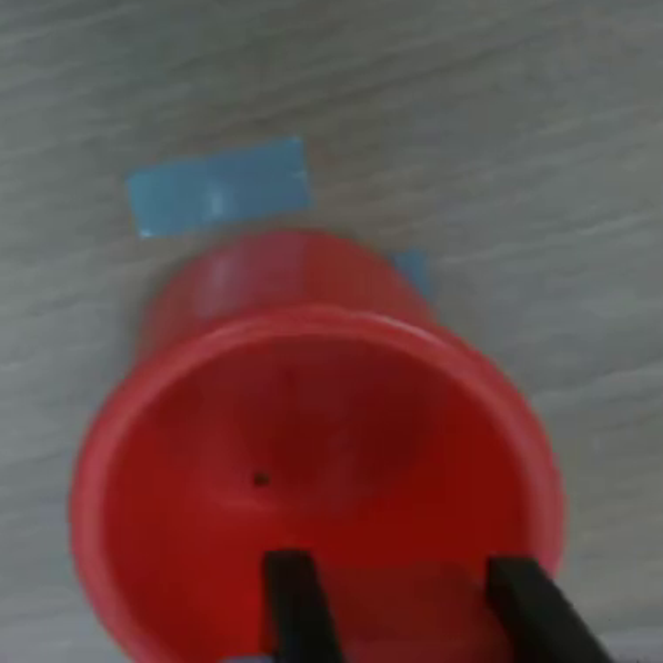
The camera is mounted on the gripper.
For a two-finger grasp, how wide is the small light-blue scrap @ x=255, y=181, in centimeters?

About 1.8 cm

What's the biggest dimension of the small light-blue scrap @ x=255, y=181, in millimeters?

About 44 mm

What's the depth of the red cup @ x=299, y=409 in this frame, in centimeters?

About 27.0 cm

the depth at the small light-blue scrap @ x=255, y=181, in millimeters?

About 262 mm

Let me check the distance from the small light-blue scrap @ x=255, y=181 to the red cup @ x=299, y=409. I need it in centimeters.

About 5.9 cm

